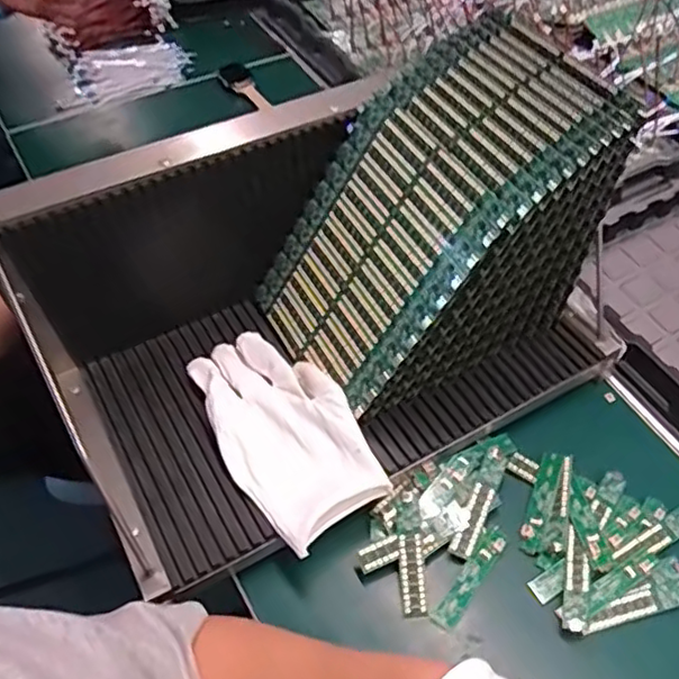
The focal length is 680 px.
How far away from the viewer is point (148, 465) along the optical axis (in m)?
0.50

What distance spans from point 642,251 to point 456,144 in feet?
0.97

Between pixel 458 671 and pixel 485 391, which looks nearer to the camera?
pixel 458 671

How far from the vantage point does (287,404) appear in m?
0.51

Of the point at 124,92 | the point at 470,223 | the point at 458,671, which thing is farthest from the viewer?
the point at 124,92

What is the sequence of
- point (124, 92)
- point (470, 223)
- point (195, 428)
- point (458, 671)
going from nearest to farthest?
point (458, 671) → point (470, 223) → point (195, 428) → point (124, 92)

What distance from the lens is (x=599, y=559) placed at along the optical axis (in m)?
0.45

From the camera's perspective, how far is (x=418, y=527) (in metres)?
0.47

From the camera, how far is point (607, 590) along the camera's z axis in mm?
443

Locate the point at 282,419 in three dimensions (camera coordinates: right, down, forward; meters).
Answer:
(-0.041, 0.061, 0.507)

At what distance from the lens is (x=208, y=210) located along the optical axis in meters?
0.53

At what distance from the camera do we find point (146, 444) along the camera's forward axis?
20.12 inches

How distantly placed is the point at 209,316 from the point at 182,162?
0.14 meters

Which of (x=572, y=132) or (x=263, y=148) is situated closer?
(x=572, y=132)

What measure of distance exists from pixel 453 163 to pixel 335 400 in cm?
18.7

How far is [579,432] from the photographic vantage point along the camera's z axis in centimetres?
57.1

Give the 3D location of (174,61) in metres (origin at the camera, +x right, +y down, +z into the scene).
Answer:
(-0.198, -0.337, 0.896)

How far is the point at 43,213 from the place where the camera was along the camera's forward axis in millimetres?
473

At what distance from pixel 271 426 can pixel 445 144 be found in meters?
0.24

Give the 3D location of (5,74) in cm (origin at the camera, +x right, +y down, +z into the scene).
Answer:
(-40.1, -31.7, 90.8)

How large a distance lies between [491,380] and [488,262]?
0.437 feet

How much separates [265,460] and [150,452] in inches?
3.43

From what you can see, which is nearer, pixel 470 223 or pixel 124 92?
pixel 470 223
